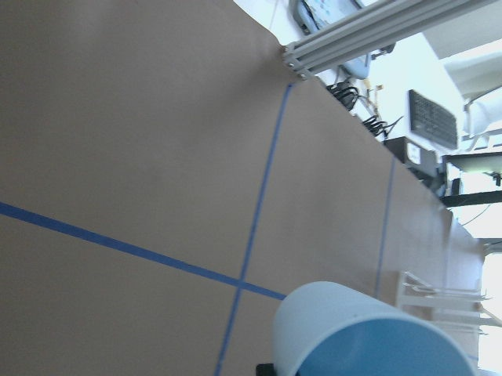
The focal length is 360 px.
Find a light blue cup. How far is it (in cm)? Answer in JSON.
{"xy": [333, 330], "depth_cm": 15.7}
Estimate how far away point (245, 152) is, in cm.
54.7
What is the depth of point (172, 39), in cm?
47.4
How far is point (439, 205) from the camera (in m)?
1.083
